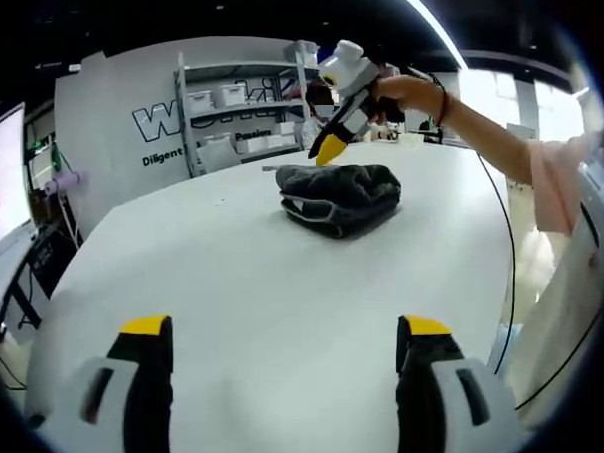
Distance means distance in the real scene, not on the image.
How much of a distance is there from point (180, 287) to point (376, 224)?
29.3cm

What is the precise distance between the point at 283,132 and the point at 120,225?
8.325 ft

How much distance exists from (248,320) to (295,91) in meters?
3.57

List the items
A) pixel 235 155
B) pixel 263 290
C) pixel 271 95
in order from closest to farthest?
1. pixel 263 290
2. pixel 235 155
3. pixel 271 95

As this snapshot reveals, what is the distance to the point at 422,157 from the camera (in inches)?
33.29

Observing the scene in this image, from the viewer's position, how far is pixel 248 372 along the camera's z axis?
12.8 cm

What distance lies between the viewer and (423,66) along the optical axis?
145.48 inches

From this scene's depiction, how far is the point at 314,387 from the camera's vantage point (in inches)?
4.50

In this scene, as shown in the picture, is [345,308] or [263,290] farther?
[263,290]

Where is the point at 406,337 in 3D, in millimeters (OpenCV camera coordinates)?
(52, 55, 84)

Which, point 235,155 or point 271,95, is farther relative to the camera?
point 271,95

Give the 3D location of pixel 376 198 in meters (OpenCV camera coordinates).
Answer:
(0.115, -0.043, 0.309)

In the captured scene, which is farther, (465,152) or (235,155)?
(235,155)

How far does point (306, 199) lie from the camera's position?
323 millimetres

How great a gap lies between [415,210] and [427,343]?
1.060 ft

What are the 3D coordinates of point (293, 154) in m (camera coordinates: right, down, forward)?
(-0.050, -0.434, 1.218)

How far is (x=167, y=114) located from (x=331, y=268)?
9.685 ft

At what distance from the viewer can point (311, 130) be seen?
1.78 m

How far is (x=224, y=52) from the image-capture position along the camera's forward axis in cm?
219.1

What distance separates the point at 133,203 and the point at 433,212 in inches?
43.23

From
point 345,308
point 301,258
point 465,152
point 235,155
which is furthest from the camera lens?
point 235,155

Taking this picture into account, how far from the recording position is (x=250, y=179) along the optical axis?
716 millimetres

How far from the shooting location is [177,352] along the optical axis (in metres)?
0.14
